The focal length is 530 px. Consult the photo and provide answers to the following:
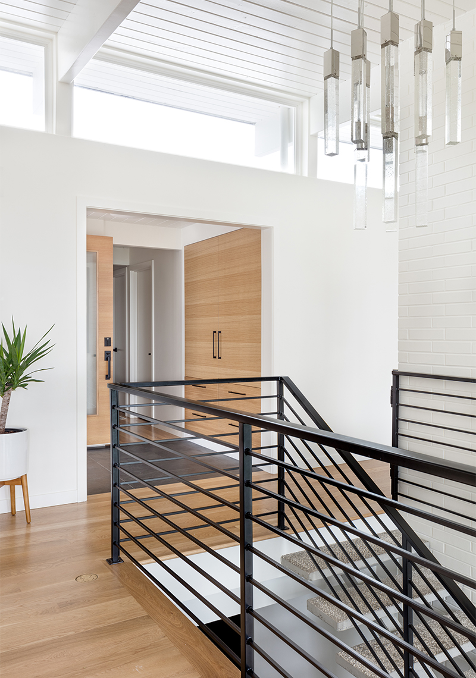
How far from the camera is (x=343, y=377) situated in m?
4.79

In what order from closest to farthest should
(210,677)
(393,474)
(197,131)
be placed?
(210,677) < (393,474) < (197,131)

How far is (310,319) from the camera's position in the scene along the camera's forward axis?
460 centimetres

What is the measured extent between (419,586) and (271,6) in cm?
354

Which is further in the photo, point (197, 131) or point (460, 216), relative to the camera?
point (197, 131)

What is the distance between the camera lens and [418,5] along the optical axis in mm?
3152

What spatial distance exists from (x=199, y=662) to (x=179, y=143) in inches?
138

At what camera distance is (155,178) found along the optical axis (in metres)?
3.90

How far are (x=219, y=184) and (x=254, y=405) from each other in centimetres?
190

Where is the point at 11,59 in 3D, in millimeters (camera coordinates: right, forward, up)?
(-1518, 3574, 1873)

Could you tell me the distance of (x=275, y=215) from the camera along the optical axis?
441cm

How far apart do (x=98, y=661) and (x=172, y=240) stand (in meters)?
4.97

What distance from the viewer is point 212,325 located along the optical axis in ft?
17.7

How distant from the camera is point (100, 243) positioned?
5.52m

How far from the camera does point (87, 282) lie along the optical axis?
5387 millimetres

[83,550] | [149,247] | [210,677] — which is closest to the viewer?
[210,677]

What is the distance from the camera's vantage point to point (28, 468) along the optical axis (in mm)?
3467

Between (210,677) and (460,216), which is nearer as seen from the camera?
(210,677)

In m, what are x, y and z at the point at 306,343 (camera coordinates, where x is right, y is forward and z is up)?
(0.59, 4.57, -0.04)

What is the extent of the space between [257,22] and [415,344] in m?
2.26

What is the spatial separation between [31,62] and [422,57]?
9.49 ft

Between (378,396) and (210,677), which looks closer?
(210,677)

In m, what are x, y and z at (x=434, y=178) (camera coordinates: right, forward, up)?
(1.19, 3.23, 0.98)
